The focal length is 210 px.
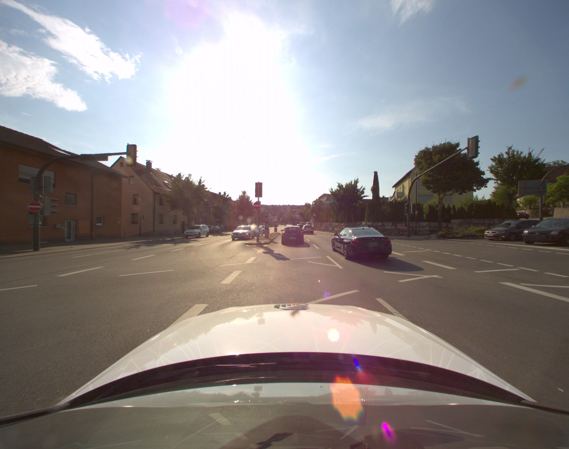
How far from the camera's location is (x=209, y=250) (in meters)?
13.1

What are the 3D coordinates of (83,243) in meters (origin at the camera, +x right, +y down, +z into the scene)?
(-17.16, 1.70, 17.81)

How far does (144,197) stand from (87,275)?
2658 cm

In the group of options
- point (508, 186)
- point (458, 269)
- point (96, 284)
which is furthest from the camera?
point (508, 186)

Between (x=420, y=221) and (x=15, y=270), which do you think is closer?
(x=15, y=270)

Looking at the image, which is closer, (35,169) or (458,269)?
(458,269)

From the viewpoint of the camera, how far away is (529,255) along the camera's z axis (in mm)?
8769

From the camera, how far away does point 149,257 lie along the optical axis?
10355 mm

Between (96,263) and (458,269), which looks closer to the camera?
(458,269)

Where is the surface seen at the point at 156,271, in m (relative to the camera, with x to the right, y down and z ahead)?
(-4.42, 1.61, 7.13)

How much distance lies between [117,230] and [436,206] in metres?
36.5

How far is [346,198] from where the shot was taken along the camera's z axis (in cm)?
2892

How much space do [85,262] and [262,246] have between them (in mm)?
9177

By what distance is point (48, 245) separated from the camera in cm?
1600

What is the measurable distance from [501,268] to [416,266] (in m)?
2.36

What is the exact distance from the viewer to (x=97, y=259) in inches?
390

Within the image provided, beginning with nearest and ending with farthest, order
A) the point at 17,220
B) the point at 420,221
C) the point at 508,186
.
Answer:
the point at 17,220 < the point at 420,221 < the point at 508,186

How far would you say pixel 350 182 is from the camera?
100 feet

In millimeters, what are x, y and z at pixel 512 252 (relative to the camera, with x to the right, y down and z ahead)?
(10049, 1315, 9530)

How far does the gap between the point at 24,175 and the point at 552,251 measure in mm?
32359

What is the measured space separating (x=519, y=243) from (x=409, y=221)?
8326 mm

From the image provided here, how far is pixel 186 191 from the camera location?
2962 centimetres

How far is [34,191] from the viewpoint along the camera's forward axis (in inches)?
518
